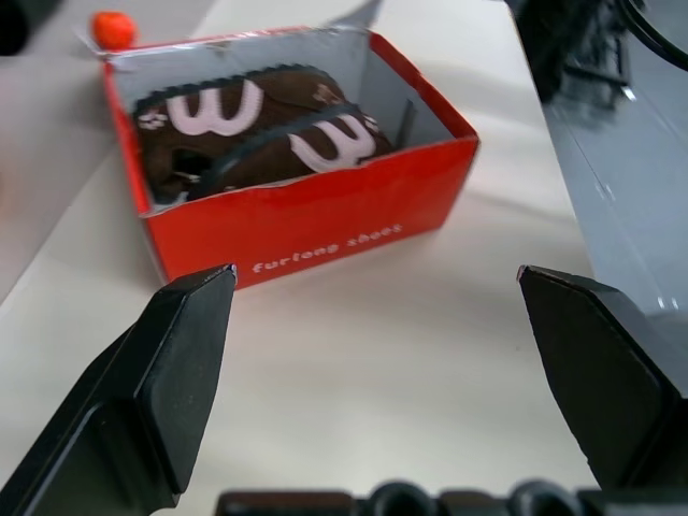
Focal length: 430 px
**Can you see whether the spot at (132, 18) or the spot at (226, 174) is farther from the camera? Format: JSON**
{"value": "spot at (132, 18)"}

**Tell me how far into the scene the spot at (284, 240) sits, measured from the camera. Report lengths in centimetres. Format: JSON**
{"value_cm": 23.2}

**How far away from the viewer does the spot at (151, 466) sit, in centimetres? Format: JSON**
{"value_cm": 6.5}

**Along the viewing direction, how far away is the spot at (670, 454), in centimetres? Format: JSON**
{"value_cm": 6.0}

